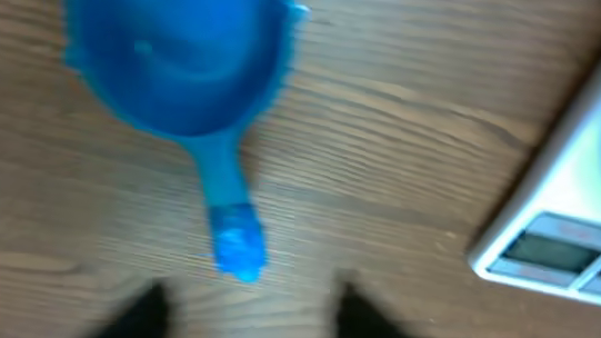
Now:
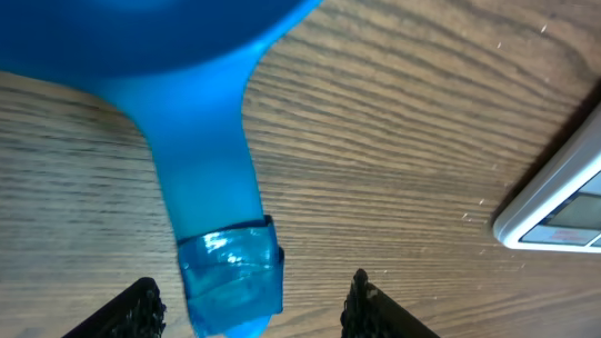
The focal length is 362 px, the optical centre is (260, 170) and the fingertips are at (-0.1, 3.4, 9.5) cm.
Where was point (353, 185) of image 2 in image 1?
[337, 208]
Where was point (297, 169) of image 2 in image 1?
[295, 193]
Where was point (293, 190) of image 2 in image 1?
[294, 207]
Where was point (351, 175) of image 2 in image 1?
[334, 200]
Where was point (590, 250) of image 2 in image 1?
[577, 296]
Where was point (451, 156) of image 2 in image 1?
[412, 195]
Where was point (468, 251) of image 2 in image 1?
[449, 277]
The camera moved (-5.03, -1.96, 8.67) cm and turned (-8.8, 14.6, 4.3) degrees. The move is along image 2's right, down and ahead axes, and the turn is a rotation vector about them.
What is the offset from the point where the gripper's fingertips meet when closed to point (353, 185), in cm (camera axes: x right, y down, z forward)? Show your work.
In image 1: (337, 208)
Lens distortion: small
Corrected for the turn = (337, 208) rotated by (8.8, -14.6, -4.3) degrees = (244, 149)
Parallax in x = 244 − 353 = -109 px
Pixels from centre = 244 − 260 = -16 px
Depth = (focal length × move right − pixels from centre × move ahead) / parallax = (362 × (-5.03) − (-16) × 8.67) / (-109) = (-1820.86 − (-138.72)) / (-109) = -1682.14 / (-109) = 15.4 cm
Right of the camera = (x − centre x) × depth / focal length = (353 − 260) × 15.4 / 362 = 4.0 cm
Down from the camera = (y − centre y) × depth / focal length = (185 − 170) × 15.4 / 362 = 0.6 cm
From the fingertips = (right, down, depth) − fingertips = (4.0, 0.6, 15.4) − (-0.1, 3.4, 9.5) = (4.1, -2.8, 5.9) cm
If I closed now, would that point be between the fingertips? no
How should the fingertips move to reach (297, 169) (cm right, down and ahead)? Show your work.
In image 1: (295, 193)
Lens distortion: small
Corrected for the turn = (295, 193) rotated by (8.8, -14.6, -4.3) degrees = (202, 138)
Parallax in x = 202 − 297 = -95 px
Pixels from centre = 202 − 260 = -58 px
Depth = (focal length × move right − pixels from centre × move ahead) / parallax = (362 × (-5.03) − (-58) × 8.67) / (-95) = (-1820.86 − (-502.86)) / (-95) = -1318 / (-95) = 13.9 cm
Right of the camera = (x − centre x) × depth / focal length = (297 − 260) × 13.9 / 362 = 1.4 cm
Down from the camera = (y − centre y) × depth / focal length = (169 − 170) × 13.9 / 362 = 0.0 cm
From the fingertips = (right, down, depth) − fingertips = (1.4, 0.0, 13.9) − (-0.1, 3.4, 9.5) = (1.5, -3.4, 4.4) cm
If I closed now, would that point be between the fingertips? no
